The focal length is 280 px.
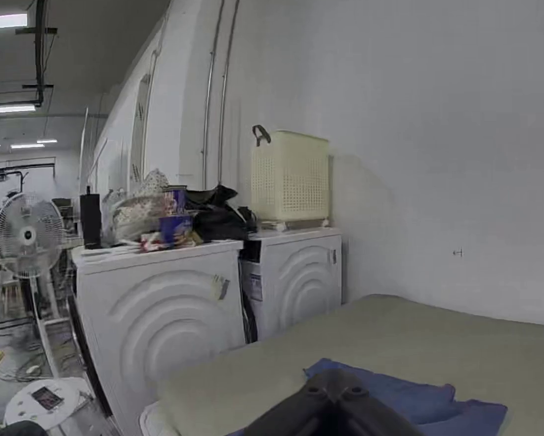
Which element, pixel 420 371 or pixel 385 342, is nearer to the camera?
pixel 420 371

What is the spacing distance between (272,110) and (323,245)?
4.012 ft

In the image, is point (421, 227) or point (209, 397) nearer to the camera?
point (209, 397)

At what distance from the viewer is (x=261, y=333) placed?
1095 millimetres

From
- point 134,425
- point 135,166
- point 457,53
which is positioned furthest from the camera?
point 135,166

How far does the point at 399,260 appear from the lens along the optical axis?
1.32 m

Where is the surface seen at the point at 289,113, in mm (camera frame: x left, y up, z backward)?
(-97, 745, -1925)

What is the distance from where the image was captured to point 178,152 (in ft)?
5.75

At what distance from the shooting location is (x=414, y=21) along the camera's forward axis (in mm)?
1193

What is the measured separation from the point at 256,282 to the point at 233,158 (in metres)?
1.17

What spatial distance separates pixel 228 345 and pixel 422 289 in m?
0.96

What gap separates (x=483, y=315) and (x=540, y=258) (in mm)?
374

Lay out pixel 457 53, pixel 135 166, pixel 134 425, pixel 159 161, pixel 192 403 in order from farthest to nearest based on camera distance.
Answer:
pixel 135 166
pixel 159 161
pixel 457 53
pixel 134 425
pixel 192 403

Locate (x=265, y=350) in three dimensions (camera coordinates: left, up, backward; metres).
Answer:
(0.034, -0.416, -0.831)

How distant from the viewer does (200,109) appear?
72.13 inches

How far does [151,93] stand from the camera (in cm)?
239.1

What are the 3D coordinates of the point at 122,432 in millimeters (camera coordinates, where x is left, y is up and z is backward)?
(530, -639, -650)

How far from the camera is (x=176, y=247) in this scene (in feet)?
2.91

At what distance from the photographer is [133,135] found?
250.4cm

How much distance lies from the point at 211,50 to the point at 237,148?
30.61 inches

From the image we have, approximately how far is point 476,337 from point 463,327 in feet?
0.30

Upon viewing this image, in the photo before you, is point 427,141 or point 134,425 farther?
point 427,141

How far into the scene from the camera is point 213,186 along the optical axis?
192.4 centimetres
